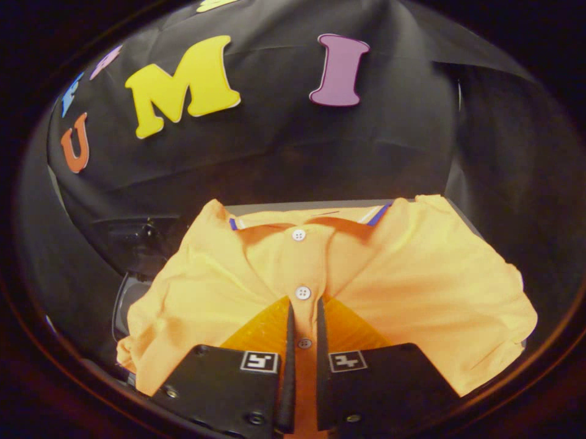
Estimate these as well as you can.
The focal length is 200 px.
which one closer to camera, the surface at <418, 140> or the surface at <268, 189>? The surface at <418, 140>
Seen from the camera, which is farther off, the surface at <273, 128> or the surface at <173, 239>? The surface at <273, 128>
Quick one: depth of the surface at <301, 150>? 53.3 centimeters
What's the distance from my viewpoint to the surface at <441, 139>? 37.6 centimeters
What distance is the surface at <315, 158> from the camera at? 54.8 centimeters
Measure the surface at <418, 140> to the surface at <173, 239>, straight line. 64.8 centimeters
